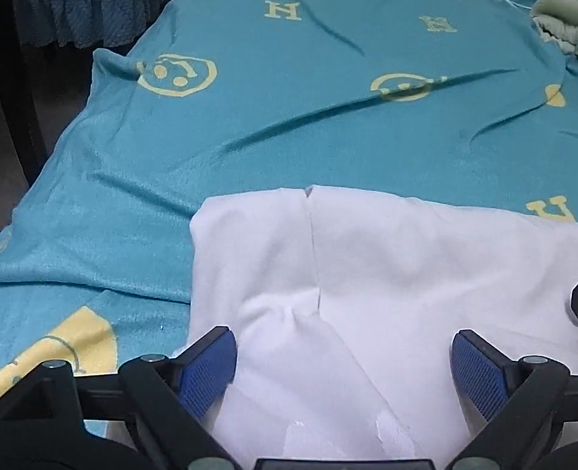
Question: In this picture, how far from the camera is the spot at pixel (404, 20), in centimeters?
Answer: 49.5 centimeters

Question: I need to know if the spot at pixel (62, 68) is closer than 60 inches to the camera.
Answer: Yes

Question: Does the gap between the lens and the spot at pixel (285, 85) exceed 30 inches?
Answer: No

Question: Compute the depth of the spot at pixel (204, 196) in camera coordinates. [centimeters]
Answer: 26.1 centimeters

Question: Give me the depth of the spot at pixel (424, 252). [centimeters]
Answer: 17.4 centimeters

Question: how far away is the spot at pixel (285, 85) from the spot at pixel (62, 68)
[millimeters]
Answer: 1065 millimeters

